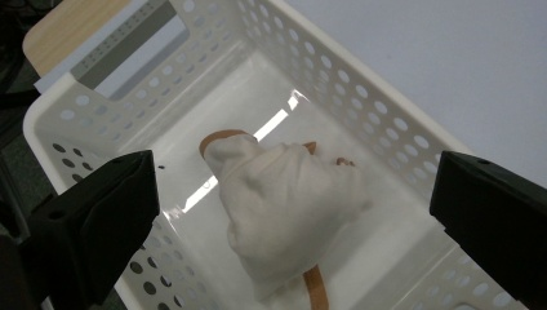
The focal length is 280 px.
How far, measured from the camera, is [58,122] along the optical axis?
0.187 meters

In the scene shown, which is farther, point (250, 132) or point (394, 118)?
point (250, 132)

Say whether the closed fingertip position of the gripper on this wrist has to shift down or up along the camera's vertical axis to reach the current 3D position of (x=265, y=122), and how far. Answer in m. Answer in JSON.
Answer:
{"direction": "up", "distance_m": 0.029}

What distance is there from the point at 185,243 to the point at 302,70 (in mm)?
158

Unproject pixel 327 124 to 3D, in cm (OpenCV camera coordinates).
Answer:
(4.2, -2.4, 21.9)

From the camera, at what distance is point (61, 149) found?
188mm

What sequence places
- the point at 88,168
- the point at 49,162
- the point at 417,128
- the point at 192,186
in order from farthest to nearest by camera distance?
the point at 192,186 → the point at 88,168 → the point at 49,162 → the point at 417,128

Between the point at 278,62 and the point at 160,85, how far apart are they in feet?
0.318

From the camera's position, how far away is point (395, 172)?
197 millimetres

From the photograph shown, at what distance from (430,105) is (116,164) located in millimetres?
216

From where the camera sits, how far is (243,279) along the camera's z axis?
20.4 cm

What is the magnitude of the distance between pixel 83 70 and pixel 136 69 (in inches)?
3.31

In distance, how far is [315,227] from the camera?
0.145 m

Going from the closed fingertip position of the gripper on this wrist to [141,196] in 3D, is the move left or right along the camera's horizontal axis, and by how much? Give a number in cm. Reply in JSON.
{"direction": "left", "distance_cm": 4.8}

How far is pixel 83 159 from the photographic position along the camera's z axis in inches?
7.78

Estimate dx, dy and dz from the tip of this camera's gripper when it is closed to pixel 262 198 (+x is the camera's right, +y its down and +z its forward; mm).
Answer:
(-16, 21, 35)

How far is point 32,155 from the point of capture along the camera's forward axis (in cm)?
103.3

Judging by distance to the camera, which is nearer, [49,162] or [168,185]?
[49,162]

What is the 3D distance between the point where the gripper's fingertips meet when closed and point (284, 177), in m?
0.035

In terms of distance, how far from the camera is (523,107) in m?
0.202

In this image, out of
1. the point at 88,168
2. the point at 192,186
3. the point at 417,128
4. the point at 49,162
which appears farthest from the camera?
the point at 192,186

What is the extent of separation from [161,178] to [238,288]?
0.350 feet

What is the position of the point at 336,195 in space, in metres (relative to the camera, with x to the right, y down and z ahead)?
(0.032, 0.021, 0.145)

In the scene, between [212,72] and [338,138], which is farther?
[212,72]

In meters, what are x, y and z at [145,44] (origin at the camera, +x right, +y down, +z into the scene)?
(-0.123, -0.106, 0.266)

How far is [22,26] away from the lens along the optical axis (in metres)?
1.157

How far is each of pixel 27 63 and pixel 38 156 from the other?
134.8 cm
